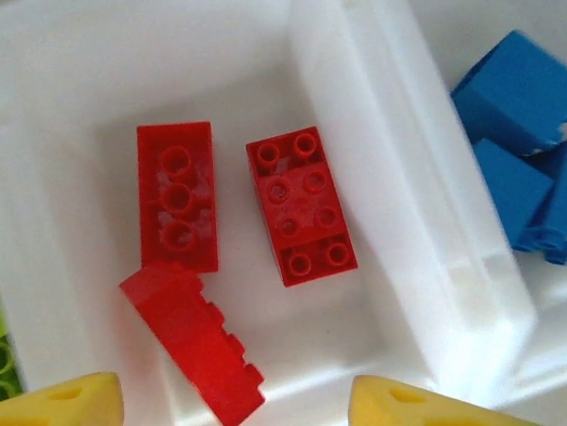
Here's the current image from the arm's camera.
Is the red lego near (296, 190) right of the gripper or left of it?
Right.

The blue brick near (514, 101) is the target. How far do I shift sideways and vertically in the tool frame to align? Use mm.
111 millimetres to the right and 48 millimetres up.

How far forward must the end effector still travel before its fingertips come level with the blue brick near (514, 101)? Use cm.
About 10.6 centimetres.

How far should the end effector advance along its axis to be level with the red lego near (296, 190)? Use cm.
About 10.1 centimetres.

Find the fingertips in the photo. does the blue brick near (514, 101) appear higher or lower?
Higher.

